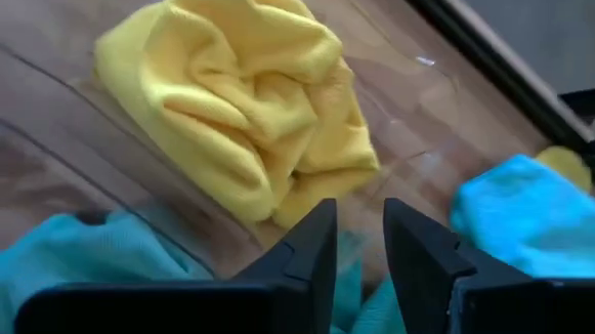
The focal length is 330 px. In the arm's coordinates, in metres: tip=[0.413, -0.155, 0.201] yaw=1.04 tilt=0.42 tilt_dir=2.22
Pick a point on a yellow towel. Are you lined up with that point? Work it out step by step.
Yellow towel: at (246, 103)
Spot straight below the gripper: (313, 185)
Offset right in the picture ≈ -0.051 m
Offset up in the picture ≈ 0.059 m
Picture right, in the arm's axes = (cos(yaw), sin(yaw)) = (cos(1.04), sin(1.04)) = (0.506, 0.862)
Picture up, in the arm's axes = (-sin(yaw), cos(yaw)) = (-0.862, 0.506)
Move = offset right * picture right + offset up * picture up = -0.051 * (0.506, 0.862) + 0.059 * (-0.862, 0.506) = (-0.077, -0.014) m
Target = tip + move = (0.413, -0.155) + (-0.077, -0.014) = (0.336, -0.169) m
Length of the move = sqrt((-0.077)^2 + (-0.014)^2) = 0.078 m
Lined up (within 0.02 m)? 0.078 >= 0.02, so no
